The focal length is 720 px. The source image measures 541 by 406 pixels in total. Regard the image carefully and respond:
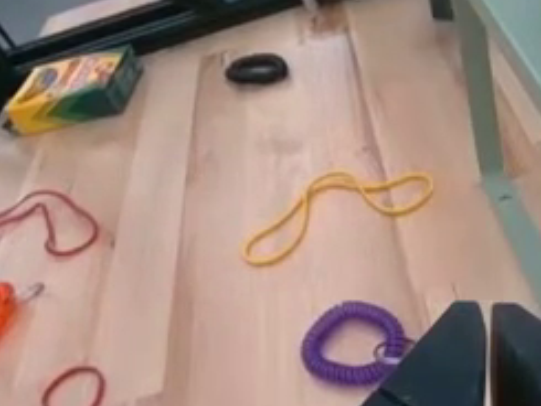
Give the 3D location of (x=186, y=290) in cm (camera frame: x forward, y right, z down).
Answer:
(44.0, -4.6, 5.1)

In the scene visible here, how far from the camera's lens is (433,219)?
0.403 m

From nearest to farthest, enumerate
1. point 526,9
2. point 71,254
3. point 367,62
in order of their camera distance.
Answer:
point 526,9 → point 71,254 → point 367,62

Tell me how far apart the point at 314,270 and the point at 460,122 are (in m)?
0.145

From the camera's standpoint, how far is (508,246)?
36.7 centimetres

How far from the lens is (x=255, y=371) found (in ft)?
1.221

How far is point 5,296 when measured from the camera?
496mm

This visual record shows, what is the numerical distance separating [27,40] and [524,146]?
2.014 ft

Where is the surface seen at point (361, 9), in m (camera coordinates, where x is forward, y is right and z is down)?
(0.634, 0.082, -0.172)

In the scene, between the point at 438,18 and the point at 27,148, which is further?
the point at 27,148

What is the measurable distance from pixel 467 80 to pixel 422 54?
18.1cm

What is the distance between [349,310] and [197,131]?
249mm

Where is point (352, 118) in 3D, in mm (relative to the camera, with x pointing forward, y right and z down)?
(512, 60, -61)

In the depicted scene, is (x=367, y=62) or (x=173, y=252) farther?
(x=367, y=62)

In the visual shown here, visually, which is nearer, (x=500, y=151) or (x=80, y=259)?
(x=500, y=151)

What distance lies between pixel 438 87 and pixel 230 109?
168 mm

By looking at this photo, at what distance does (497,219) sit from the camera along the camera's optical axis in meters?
0.383

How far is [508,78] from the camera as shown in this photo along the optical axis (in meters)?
0.478

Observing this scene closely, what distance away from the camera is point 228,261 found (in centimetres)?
44.4

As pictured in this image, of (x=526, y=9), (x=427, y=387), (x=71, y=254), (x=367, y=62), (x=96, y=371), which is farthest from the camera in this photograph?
(x=367, y=62)

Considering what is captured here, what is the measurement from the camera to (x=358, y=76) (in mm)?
551

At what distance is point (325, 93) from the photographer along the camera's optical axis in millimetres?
548

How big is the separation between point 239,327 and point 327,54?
0.280 m
